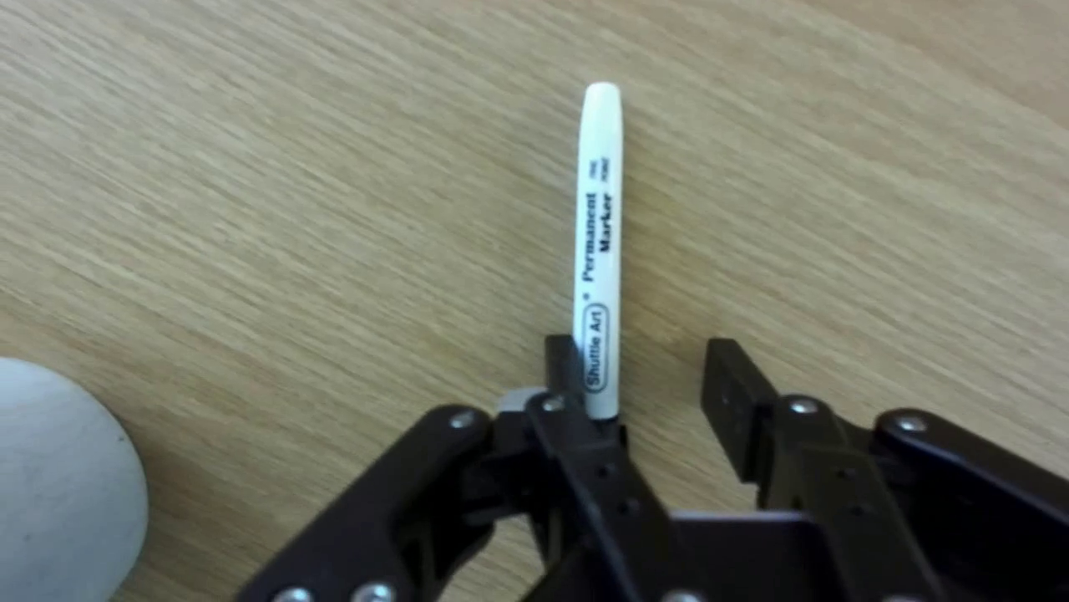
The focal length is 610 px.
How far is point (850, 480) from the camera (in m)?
0.10
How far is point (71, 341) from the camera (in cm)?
16.8
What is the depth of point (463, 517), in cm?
11.7
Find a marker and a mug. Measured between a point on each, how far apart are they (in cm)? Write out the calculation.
Marker: at (600, 234), depth: about 15.2 cm
Mug: at (68, 485), depth: about 14.8 cm
Gap in the image plane: about 14.3 cm
Depth gap = 15.2 - 14.8 = 0.4 cm
Total distance = sqrt(gap in the image plane^2 + depth gap^2) = sqrt(14.3^2 + 0.4^2) = 14.3 cm
